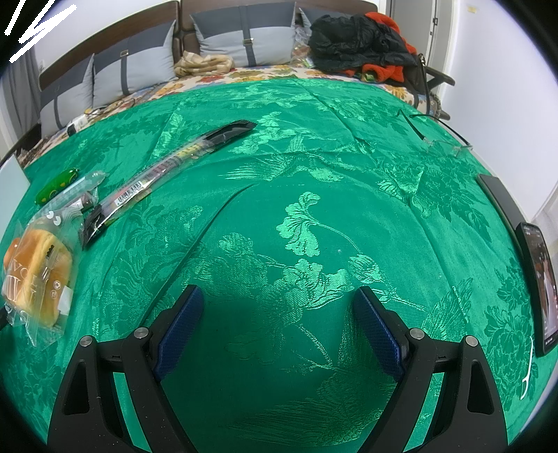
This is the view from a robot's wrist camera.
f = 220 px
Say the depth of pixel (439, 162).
Around 21.1 centimetres.
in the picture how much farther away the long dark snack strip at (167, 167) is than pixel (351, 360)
Around 8.8 centimetres.
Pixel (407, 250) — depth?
Around 13.4 centimetres.
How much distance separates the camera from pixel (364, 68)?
Around 71.3 centimetres.
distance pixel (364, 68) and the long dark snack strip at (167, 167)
Around 99.8 centimetres.
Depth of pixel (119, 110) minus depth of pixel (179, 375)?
Around 54.1 centimetres.
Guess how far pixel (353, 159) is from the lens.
Around 19.8 centimetres.
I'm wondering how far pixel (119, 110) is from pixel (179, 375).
Around 101.2 centimetres.
